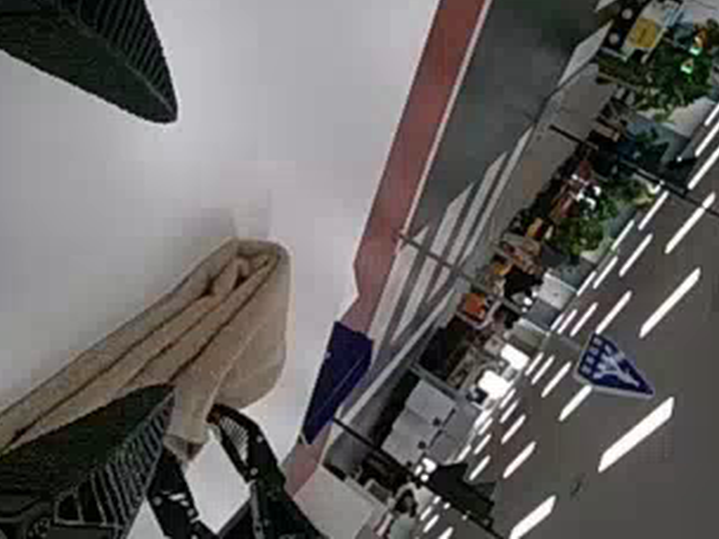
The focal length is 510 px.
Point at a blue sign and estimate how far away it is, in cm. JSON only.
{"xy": [604, 367], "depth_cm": 331.6}
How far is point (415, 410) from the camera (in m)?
8.544
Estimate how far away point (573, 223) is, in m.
9.991
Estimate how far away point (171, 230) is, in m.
0.334
